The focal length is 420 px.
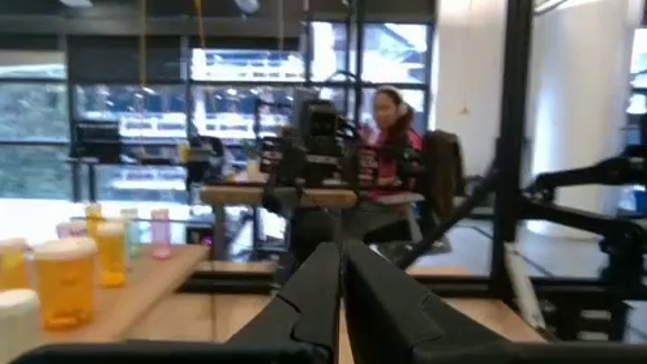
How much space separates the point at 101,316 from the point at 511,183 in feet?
2.25

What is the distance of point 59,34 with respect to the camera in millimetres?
4315

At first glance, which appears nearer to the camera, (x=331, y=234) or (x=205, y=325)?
(x=205, y=325)

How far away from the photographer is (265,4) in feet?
14.74

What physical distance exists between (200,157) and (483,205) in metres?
3.84

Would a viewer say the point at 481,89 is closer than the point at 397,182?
No

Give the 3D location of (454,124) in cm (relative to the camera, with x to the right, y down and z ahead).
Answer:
(136.9, -60.1, 452.9)

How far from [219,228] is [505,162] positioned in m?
1.64

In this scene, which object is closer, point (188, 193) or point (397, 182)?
point (397, 182)

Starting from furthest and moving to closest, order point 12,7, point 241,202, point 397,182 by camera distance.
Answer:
point 12,7 → point 397,182 → point 241,202

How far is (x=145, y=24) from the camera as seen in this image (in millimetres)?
4386

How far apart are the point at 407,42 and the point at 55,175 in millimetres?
4044

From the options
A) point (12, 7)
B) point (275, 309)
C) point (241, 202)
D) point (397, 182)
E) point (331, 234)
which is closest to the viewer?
point (275, 309)

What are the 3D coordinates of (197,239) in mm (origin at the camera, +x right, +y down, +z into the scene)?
(-843, 384, 2774)

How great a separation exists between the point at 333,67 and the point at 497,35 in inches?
67.07

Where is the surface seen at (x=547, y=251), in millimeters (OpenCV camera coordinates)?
(1946, 605, 3777)

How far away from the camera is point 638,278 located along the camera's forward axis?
0.80 meters

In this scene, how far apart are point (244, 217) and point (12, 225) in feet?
8.22

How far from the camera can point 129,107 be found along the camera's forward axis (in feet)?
14.48

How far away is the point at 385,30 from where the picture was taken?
4.57 meters

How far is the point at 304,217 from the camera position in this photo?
76.8 centimetres

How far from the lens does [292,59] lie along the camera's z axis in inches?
177.36

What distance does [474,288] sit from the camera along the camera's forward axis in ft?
2.64
